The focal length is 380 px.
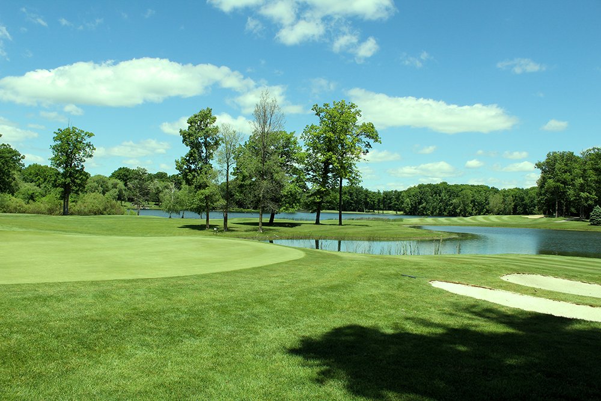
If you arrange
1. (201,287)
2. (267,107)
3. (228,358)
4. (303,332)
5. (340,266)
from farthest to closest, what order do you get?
(267,107) > (340,266) > (201,287) > (303,332) > (228,358)

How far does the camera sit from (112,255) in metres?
14.0

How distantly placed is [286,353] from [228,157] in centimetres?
3535

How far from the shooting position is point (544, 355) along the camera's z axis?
242 inches

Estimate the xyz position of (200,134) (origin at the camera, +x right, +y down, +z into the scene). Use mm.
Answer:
(-10854, -7106, 41344)

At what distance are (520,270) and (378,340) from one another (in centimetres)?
1261

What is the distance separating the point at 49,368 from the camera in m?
5.11

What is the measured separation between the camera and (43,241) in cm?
1656

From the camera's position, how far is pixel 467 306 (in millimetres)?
9820

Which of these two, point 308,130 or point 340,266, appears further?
point 308,130

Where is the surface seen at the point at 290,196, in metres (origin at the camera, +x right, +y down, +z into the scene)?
(-1.25, -0.46, 48.19)

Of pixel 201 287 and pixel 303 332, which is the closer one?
pixel 303 332

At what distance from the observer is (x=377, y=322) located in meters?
7.93

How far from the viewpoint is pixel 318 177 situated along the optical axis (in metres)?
50.4

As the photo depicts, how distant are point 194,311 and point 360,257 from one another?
1109 centimetres

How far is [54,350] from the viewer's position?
5.63 m

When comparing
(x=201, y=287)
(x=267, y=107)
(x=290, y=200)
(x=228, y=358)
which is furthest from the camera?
(x=290, y=200)

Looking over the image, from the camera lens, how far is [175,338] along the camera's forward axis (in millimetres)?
6465

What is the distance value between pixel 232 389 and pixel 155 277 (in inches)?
266

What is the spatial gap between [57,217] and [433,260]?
45143mm

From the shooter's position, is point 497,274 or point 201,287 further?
point 497,274

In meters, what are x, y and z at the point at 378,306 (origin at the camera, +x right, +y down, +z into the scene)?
(1.89, 2.57, 9.27)

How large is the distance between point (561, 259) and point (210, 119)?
34548 millimetres
